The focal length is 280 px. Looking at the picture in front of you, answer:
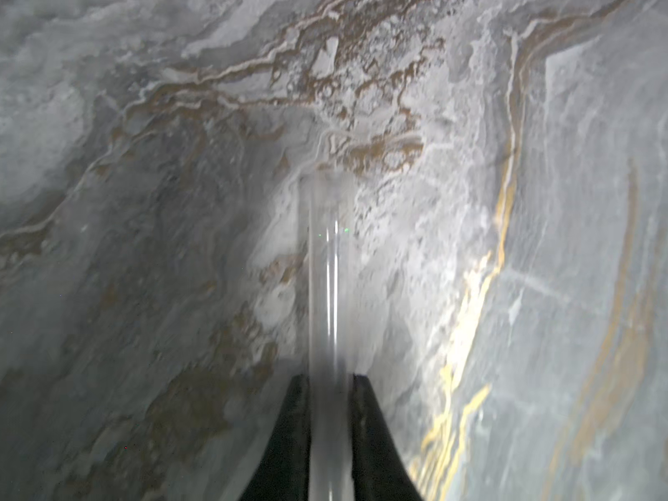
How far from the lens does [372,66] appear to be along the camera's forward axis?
0.100 meters

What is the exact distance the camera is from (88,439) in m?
0.107

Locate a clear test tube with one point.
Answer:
[329, 282]

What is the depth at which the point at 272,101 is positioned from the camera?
10.2 cm

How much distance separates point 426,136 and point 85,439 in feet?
0.532

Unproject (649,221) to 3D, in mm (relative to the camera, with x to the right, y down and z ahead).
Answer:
(110, -10, 96)

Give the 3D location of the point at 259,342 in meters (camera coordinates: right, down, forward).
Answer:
(-0.027, 0.031, 0.104)

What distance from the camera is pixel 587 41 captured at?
0.317 feet

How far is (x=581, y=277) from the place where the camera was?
3.85 inches

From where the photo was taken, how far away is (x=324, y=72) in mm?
101

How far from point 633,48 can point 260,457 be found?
0.191 m

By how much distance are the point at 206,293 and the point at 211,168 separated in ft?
0.141

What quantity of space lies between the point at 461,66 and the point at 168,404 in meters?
0.157

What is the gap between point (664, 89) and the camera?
96 millimetres

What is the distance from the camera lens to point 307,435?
0.073 meters
